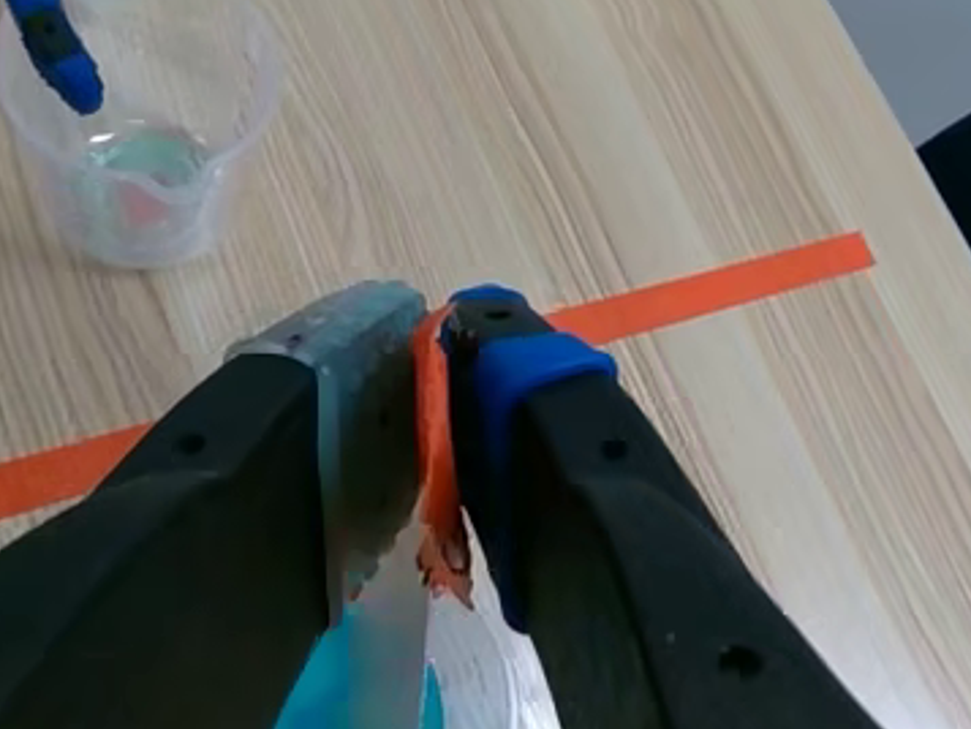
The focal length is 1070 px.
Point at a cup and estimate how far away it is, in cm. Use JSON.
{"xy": [210, 63], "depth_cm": 46.8}
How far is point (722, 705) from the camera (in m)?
0.06
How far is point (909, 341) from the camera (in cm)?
52.0
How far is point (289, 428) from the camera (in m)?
0.10
